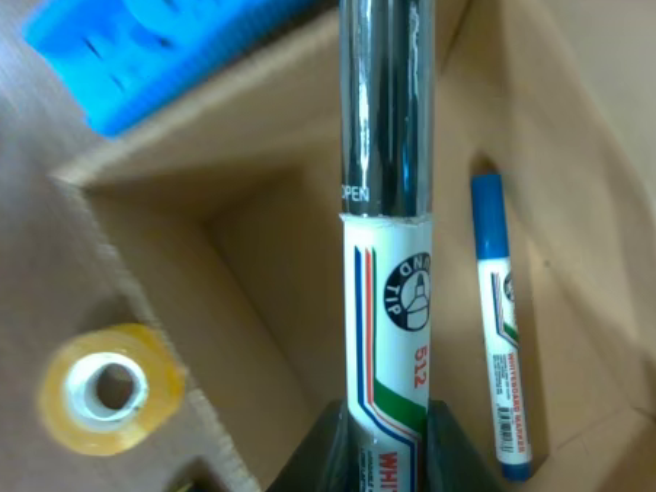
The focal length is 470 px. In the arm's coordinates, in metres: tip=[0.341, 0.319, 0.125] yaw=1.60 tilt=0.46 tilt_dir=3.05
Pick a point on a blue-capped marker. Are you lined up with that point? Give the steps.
Blue-capped marker: pixel (496, 284)
Spot straight below the gripper: (389, 421)
Error right in the picture ≈ 0.054 m
Error up in the picture ≈ 0.022 m
Picture right, in the arm's axes = (cos(yaw), sin(yaw)) = (cos(1.60), sin(1.60)) = (-0.029, 1.000)
Picture up, in the arm's axes = (-sin(yaw), cos(yaw)) = (-1.000, -0.029)
Move = error right * picture right + error up * picture up = 0.054 * (-0.029, 1.000) + 0.022 * (-1.000, -0.029) = (-0.024, 0.053) m
Goal = tip + move = (0.341, 0.319) + (-0.024, 0.053) = (0.317, 0.372) m
Distance to move = sqrt((-0.024)^2 + 0.053^2) = 0.058 m
Lined up (within 0.02 m)? 0.058 >= 0.02, so no
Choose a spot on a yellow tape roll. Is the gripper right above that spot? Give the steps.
Yellow tape roll: pixel (95, 427)
Spot straight below the gripper: (389, 421)
Error right in the picture ≈ -0.122 m
Error up in the picture ≈ -0.040 m
Picture right, in the arm's axes = (cos(yaw), sin(yaw)) = (cos(1.60), sin(1.60)) = (-0.029, 1.000)
Picture up, in the arm's axes = (-sin(yaw), cos(yaw)) = (-1.000, -0.029)
Move = error right * picture right + error up * picture up = -0.122 * (-0.029, 1.000) + (-0.040) * (-1.000, -0.029) = (0.044, -0.121) m
Goal = tip + move = (0.341, 0.319) + (0.044, -0.121) = (0.385, 0.198) m
Distance to move = sqrt(0.044^2 + (-0.121)^2) = 0.129 m
Lined up (within 0.02 m)? 0.129 >= 0.02, so no
